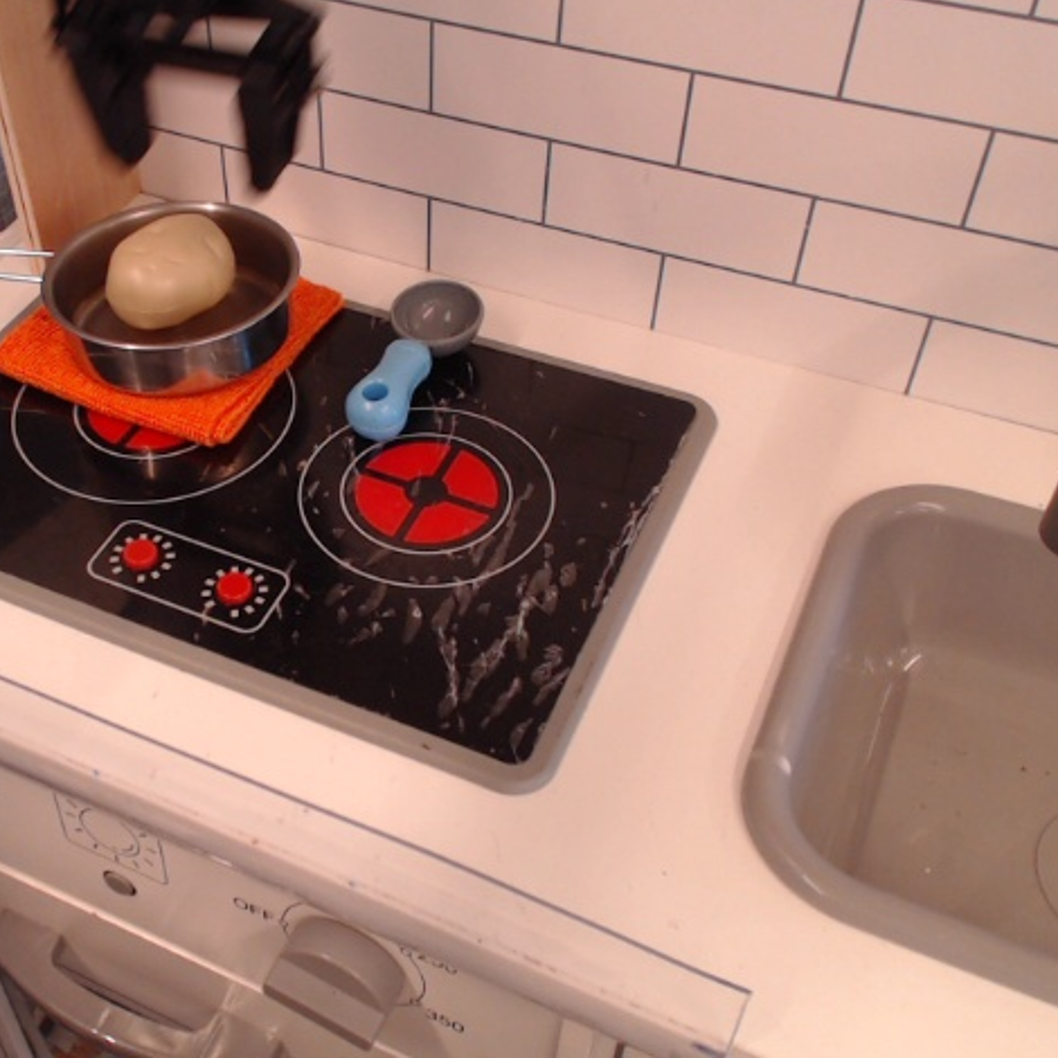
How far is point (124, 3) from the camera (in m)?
0.465
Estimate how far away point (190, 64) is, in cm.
47.7
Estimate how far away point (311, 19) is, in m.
0.454
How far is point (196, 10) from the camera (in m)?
0.454
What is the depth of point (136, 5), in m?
0.460
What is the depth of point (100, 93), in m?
0.488
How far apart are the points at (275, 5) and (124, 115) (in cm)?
7.8
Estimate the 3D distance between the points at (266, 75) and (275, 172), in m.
0.039
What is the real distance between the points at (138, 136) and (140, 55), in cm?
4.2
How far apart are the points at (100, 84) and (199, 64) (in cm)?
3.8
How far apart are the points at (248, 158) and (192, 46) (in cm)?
4.3
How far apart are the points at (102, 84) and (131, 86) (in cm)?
2.1
